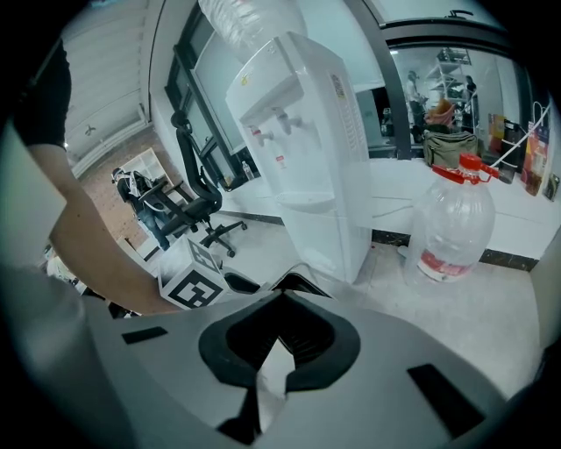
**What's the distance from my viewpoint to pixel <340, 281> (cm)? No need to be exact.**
59 cm

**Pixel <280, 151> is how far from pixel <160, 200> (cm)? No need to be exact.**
91 cm

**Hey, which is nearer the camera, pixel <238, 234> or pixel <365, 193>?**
Pixel <365, 193>

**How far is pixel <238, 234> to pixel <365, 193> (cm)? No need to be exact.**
127 cm

